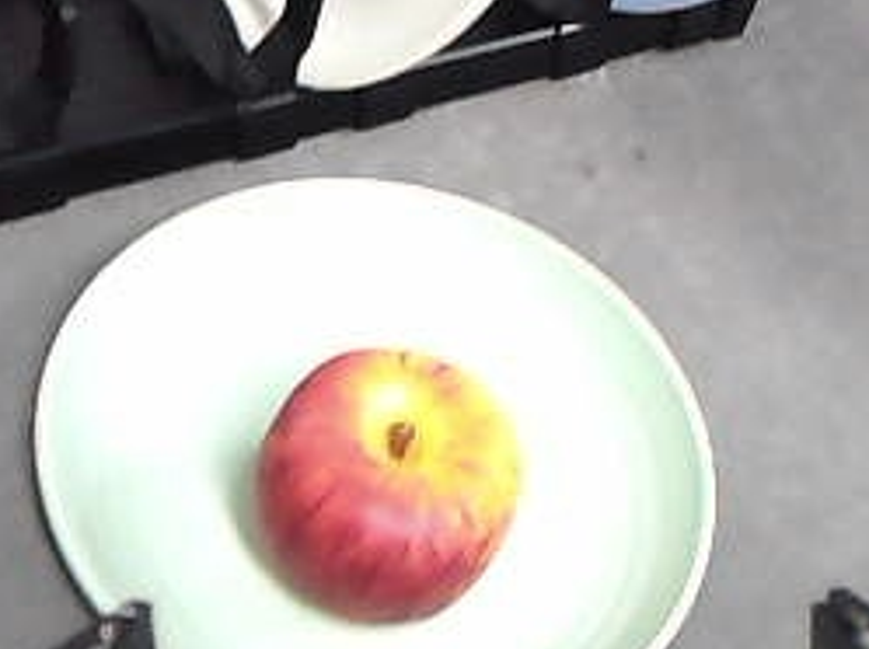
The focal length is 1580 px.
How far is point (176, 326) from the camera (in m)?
0.49
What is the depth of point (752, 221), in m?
0.59
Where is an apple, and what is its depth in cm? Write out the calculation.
Position in the image: (385, 458)
Edges: (324, 606), (446, 363)
Apparent size = √((446 − 324)² + (606 − 363)²) = 272 px
Physical size ≈ 7.2 cm
Distance from the camera = focal length × physical size / apparent size = 1580 × 7.2 / 272 = 41.8 cm
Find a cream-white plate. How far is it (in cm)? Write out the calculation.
Position in the image: (176, 354)
Edges: (47, 361), (699, 578)
Apparent size = √((699 − 47)² + (578 − 361)²) = 687 px
Physical size ≈ 19.9 cm
Distance from the camera = focal length × physical size / apparent size = 1580 × 19.9 / 687 = 45.8 cm
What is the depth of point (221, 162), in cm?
55.1
